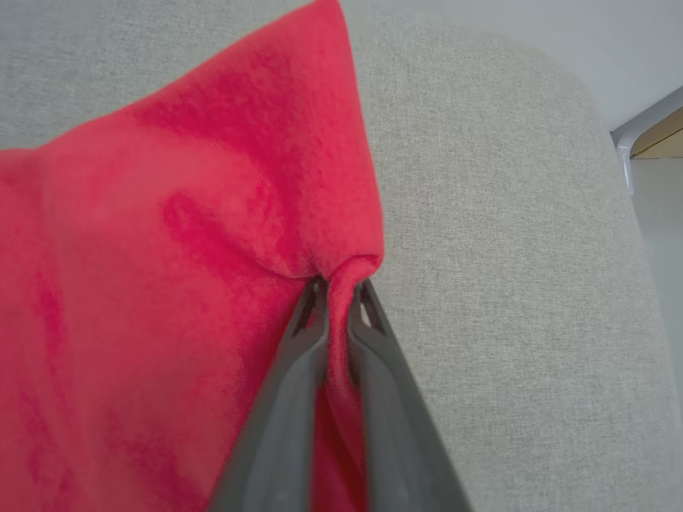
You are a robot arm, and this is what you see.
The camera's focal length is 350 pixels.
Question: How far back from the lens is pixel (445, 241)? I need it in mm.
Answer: 209 millimeters

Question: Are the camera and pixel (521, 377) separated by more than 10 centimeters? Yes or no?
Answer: Yes

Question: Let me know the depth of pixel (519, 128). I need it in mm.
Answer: 266 millimeters

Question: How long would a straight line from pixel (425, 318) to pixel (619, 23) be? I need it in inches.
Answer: 25.5 inches

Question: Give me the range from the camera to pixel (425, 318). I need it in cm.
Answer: 19.0 centimeters

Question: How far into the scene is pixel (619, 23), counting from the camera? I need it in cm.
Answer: 53.6 centimeters

